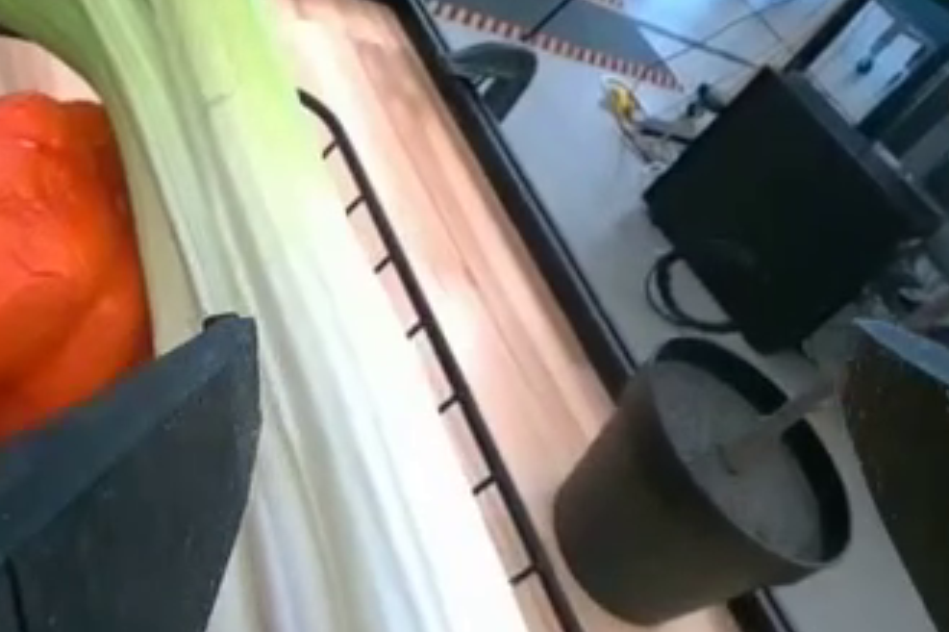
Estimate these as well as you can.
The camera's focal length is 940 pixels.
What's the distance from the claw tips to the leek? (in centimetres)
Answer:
8.1 centimeters
